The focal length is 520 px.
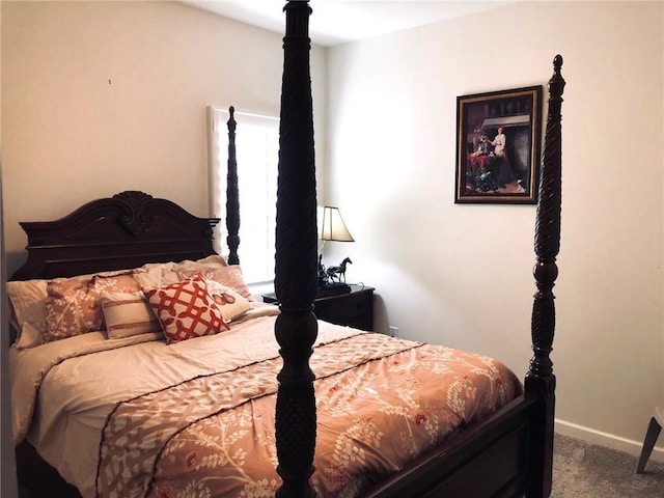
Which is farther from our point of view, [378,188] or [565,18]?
[378,188]

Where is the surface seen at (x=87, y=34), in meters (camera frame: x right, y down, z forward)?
(-1.39, -1.22, 2.95)

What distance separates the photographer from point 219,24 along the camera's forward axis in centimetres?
360

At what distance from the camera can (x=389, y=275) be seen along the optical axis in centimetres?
409

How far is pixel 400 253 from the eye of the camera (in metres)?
4.00

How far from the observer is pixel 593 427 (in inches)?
124

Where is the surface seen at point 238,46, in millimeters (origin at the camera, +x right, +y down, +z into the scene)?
(-673, -1455, 3729)

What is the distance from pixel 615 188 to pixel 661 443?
146 centimetres

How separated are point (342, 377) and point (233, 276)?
1348 millimetres

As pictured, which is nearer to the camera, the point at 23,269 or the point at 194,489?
the point at 194,489

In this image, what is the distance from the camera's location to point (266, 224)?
3.99 metres

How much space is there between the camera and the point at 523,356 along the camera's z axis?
3420mm

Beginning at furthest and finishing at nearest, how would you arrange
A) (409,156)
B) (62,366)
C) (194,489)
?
(409,156) → (62,366) → (194,489)

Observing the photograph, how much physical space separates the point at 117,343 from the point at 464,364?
1565 mm

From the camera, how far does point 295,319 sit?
3.81 feet

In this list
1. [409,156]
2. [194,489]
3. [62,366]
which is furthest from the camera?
[409,156]

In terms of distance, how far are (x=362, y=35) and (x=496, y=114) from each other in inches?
51.5

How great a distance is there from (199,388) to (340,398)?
0.52 m

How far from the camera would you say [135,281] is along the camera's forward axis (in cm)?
277

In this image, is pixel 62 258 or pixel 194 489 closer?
pixel 194 489

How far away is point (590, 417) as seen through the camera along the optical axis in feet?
10.4

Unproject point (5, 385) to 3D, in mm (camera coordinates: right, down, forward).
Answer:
(-353, 148, 562)

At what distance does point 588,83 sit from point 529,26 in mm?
543
